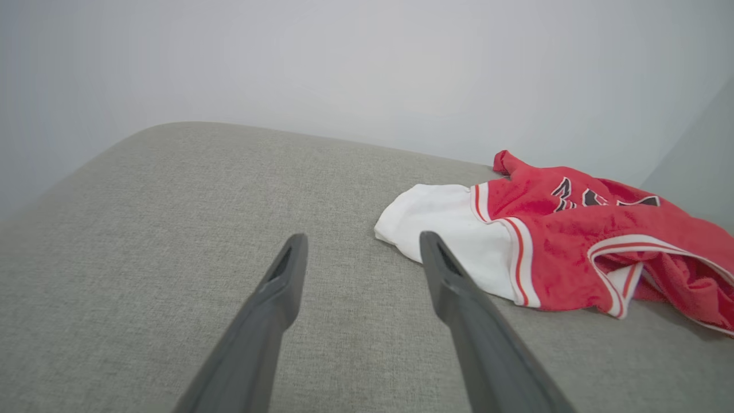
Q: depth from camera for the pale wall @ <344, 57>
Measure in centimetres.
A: Depth: 46.8 centimetres.
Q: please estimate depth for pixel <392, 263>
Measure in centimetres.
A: Around 23.2 centimetres.
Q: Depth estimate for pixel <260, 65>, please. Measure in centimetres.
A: It's 47.7 centimetres away.
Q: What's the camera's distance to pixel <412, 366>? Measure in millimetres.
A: That's 174 millimetres.
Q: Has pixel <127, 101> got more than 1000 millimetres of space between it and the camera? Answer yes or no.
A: no
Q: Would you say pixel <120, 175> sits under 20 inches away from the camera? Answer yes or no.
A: yes
